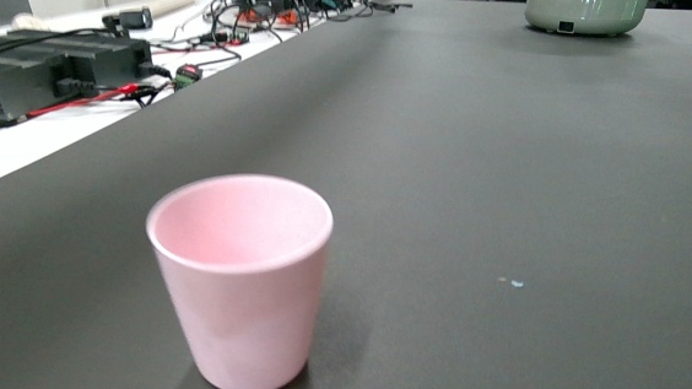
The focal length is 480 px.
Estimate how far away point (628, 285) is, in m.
0.293
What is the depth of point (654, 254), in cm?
32.1
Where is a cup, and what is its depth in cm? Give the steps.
Location: (238, 239)
Endpoints: (223, 177), (294, 377)
Apparent span = sqrt((294 - 223)^2 + (377 - 177)^2) = 212 px
True span: about 10.0 cm
Distance = focal length * true span / apparent span = 480 * 10.0 / 212 = 22.6 cm
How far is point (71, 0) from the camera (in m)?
2.458
